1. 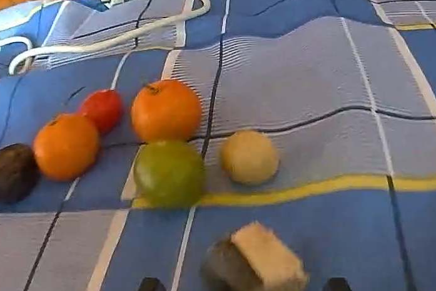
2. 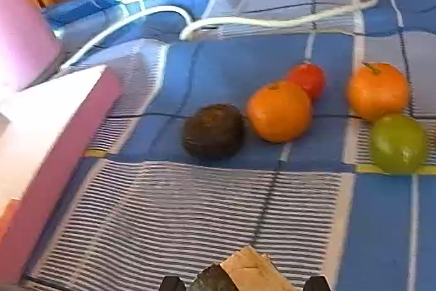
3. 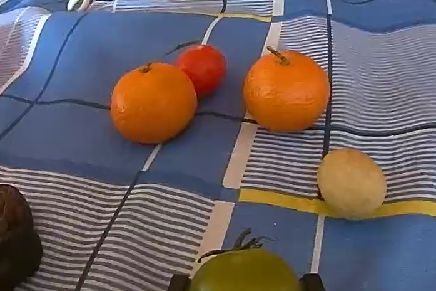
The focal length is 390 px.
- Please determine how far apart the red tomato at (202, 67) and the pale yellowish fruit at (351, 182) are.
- Roughly 99 millimetres.
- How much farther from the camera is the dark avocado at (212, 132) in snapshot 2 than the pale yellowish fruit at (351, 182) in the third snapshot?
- 100 millimetres.
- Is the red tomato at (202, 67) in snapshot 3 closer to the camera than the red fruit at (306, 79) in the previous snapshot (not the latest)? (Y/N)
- Y.
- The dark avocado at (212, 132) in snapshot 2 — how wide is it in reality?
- Roughly 40 millimetres.
